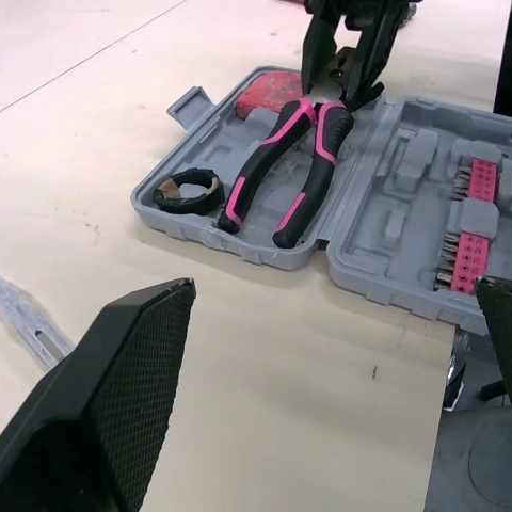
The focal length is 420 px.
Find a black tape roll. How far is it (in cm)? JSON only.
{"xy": [169, 200], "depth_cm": 25.5}
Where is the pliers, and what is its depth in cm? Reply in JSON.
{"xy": [322, 109], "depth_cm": 26.2}
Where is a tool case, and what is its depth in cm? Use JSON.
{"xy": [384, 219], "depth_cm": 25.9}
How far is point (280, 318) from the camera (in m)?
0.225
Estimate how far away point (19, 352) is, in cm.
20.9
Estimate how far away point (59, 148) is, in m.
0.323
